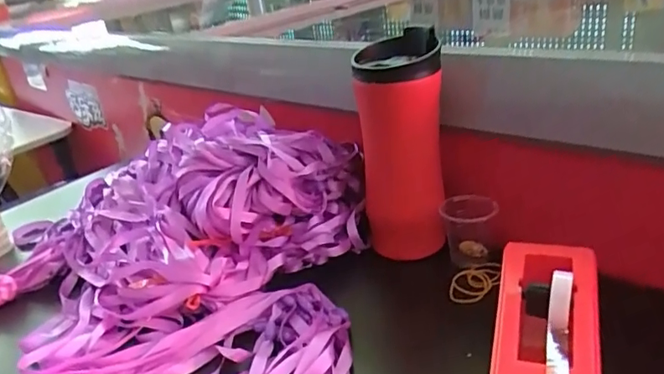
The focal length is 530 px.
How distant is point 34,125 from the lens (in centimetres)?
144.3

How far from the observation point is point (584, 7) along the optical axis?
2528 mm

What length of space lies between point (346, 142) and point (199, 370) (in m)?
0.30

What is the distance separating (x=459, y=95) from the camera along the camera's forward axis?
18.56 inches

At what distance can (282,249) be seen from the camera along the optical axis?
1.638ft

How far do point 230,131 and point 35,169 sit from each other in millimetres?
1171

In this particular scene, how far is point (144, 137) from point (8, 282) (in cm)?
56.8

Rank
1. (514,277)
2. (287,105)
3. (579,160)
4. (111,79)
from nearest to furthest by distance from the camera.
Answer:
(514,277) < (579,160) < (287,105) < (111,79)

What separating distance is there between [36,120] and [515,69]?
1.38 m

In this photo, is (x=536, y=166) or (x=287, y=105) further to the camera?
(x=287, y=105)

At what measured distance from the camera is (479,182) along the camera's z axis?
1.592ft

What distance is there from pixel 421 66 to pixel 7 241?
526mm

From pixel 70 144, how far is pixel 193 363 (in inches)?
43.96

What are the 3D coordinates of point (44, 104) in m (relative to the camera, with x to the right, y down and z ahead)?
(-0.804, -0.231, 1.488)

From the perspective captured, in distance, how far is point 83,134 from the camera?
1.29 meters

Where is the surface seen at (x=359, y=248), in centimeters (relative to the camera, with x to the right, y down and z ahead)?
(2.6, 6.0, 51.6)

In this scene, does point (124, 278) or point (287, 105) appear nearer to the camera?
point (124, 278)

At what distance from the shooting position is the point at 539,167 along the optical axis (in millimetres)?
434

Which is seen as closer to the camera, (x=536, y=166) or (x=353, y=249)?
(x=536, y=166)

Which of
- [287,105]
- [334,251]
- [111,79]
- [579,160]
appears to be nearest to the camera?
[579,160]

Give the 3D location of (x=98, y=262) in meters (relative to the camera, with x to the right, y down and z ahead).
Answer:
(-0.229, 0.074, 0.522)

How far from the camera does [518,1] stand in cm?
266.7

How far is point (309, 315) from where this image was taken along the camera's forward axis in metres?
0.43
